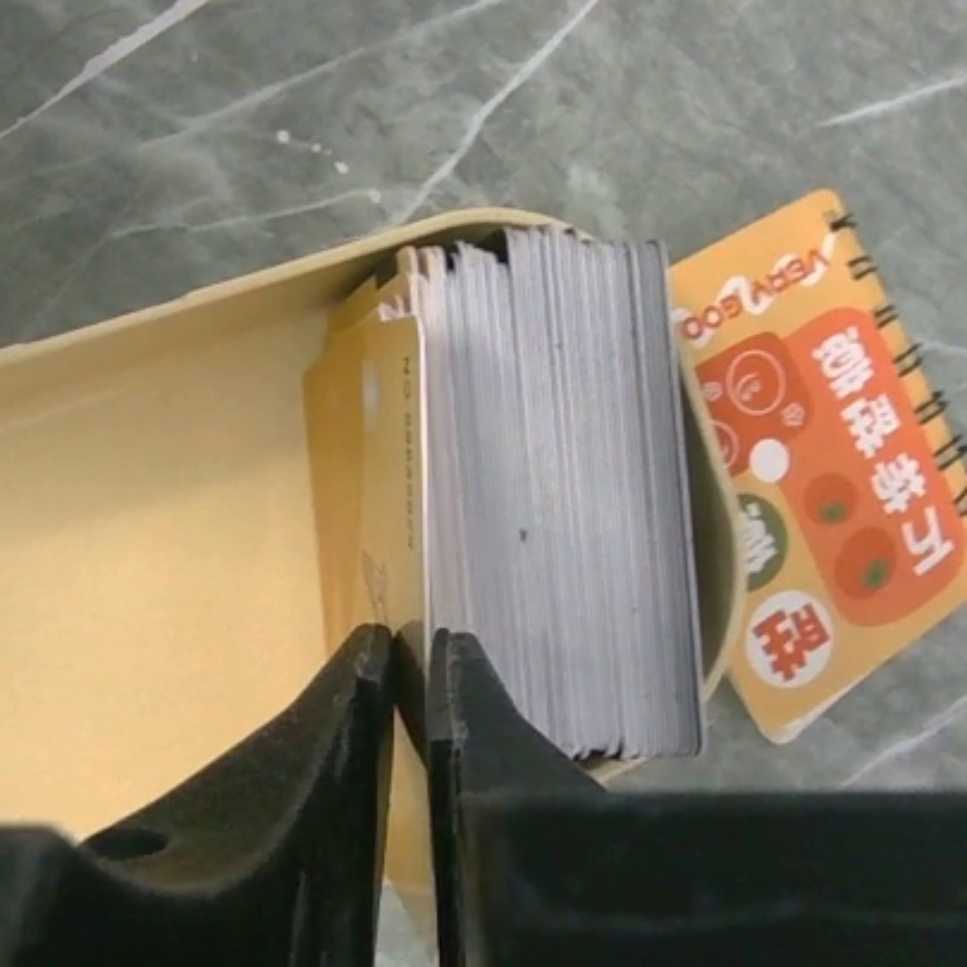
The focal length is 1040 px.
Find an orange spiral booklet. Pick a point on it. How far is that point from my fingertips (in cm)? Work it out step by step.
Where the fingertips would meet: pixel (415, 652), depth ≈ 14.9 cm
Orange spiral booklet: pixel (844, 433), depth ≈ 24.0 cm
Ahead = object depth - fingertip depth = 24.0 - 14.9 = 9.1 cm
Right of the fingertips ≈ 9.6 cm
Down from the fingertips ≈ -3.9 cm
Distance = sqrt(ahead^2 + right^2 + down^2) = sqrt(9.1^2 + 9.6^2 + (-3.9)^2) = 13.8 cm
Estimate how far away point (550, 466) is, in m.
0.170
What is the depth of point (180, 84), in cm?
20.5
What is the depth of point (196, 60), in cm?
20.6
